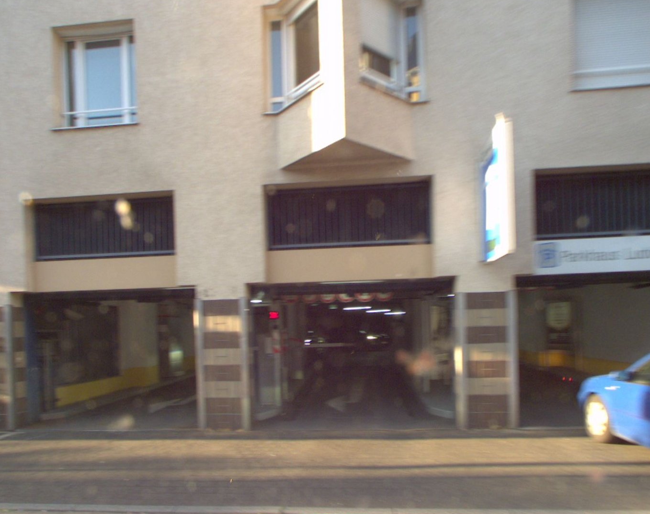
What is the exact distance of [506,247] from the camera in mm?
5926

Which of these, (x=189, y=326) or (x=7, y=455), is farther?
(x=189, y=326)

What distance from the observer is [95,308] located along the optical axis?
10.7 m

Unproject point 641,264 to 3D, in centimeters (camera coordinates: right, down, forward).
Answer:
(463, 15, 709)

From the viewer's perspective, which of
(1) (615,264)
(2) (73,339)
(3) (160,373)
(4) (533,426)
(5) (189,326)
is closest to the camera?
(4) (533,426)

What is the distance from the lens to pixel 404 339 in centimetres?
1556

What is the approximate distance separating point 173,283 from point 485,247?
4.86m

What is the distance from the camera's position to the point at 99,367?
1064 centimetres

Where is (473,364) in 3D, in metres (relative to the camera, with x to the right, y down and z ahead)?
(2.20, 1.58, 6.83)

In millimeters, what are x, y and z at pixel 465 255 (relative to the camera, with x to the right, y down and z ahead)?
(2070, 17, 7104)

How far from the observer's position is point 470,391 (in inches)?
267

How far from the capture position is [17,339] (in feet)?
24.8

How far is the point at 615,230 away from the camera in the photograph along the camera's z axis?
722 cm

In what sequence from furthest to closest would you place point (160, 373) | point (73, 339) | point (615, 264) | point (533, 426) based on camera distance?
point (160, 373) > point (73, 339) > point (615, 264) > point (533, 426)

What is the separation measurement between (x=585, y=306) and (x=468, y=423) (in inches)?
277

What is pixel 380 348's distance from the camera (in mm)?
30238

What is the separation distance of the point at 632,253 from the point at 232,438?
21.2ft

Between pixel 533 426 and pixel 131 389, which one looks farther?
pixel 131 389

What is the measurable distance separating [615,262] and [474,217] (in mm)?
2170

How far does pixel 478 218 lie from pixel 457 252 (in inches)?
22.0

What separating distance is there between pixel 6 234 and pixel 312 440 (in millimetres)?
6000

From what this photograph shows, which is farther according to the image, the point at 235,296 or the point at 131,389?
the point at 131,389

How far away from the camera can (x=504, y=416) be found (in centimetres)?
668
